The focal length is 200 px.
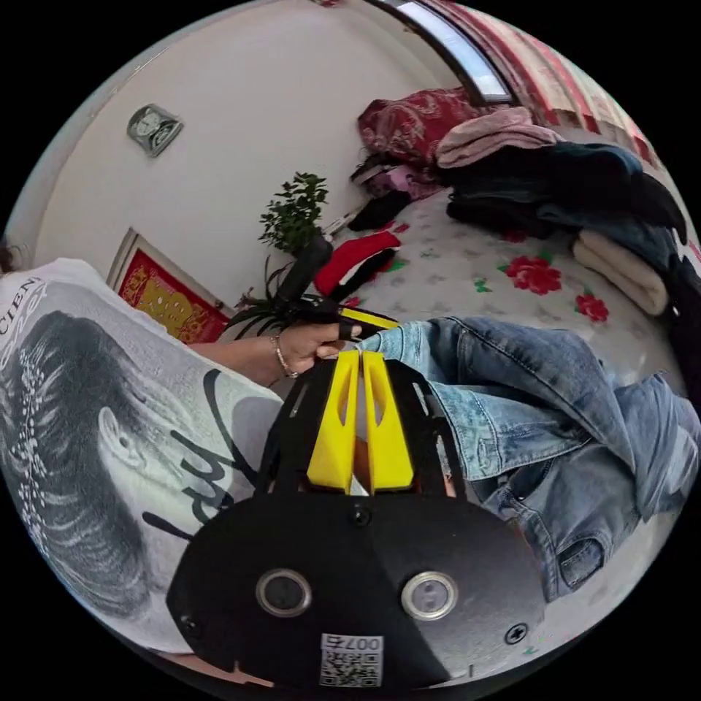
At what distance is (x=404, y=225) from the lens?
726 mm

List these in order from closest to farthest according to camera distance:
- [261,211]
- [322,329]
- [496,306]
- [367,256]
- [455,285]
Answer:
1. [322,329]
2. [496,306]
3. [455,285]
4. [367,256]
5. [261,211]

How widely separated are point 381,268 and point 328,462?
655 mm

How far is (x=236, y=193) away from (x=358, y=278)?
944 mm

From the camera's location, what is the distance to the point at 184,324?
128.0 centimetres

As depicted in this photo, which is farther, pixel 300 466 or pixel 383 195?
pixel 383 195

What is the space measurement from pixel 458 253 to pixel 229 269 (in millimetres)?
1202

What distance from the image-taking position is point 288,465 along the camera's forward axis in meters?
0.062

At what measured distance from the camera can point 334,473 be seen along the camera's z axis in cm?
6.1

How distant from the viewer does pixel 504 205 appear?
0.366 meters

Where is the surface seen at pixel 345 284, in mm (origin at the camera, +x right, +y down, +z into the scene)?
(-23, -226, 617)

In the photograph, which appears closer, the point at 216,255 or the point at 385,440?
the point at 385,440

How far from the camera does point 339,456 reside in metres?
0.066

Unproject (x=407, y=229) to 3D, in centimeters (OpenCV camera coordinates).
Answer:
(21.2, -49.7, 69.7)

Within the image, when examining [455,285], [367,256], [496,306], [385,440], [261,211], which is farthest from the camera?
[261,211]

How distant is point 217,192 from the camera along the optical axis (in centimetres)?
75.3

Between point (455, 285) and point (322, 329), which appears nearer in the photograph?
point (322, 329)

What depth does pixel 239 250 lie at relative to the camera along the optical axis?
1002 millimetres

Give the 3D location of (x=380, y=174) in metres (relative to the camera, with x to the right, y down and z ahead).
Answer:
(0.143, -0.931, 0.800)

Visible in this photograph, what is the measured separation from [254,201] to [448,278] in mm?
1113

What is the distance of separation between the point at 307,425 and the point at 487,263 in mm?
542

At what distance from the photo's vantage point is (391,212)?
824 mm

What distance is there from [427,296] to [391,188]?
80.7 cm
